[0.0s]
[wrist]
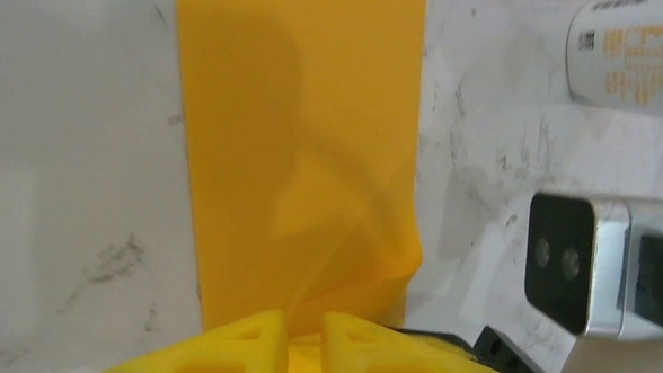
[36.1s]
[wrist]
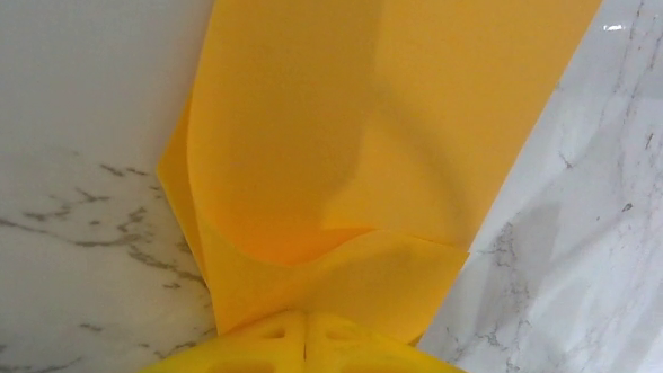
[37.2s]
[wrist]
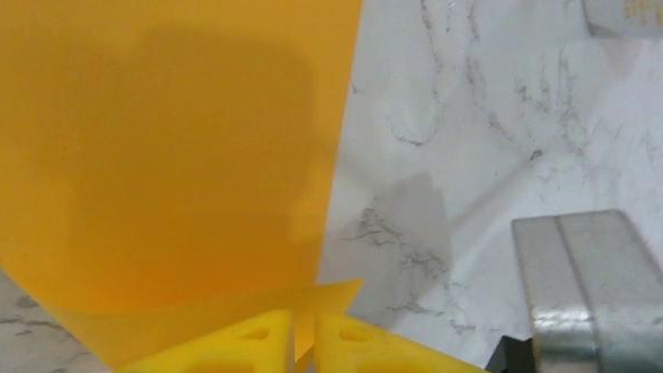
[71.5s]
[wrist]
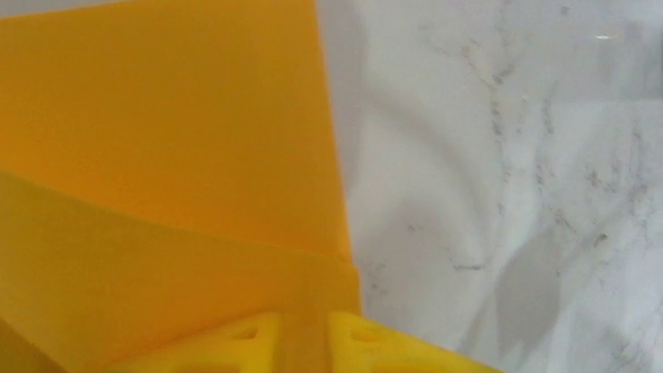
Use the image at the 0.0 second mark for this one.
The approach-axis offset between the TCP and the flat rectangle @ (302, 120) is 2.3 inches.
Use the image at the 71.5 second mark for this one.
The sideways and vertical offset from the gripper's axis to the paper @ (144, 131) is 1.0 inches left and 1.8 inches up.
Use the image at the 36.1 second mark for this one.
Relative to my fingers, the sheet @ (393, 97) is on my right.
